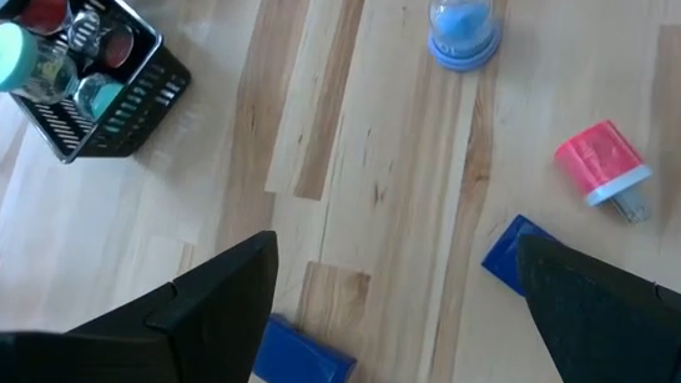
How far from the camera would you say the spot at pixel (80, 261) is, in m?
Roughly 0.335 m.
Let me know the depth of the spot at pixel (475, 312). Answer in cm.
It's 22.7 cm away.
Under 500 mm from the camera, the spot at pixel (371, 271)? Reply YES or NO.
YES
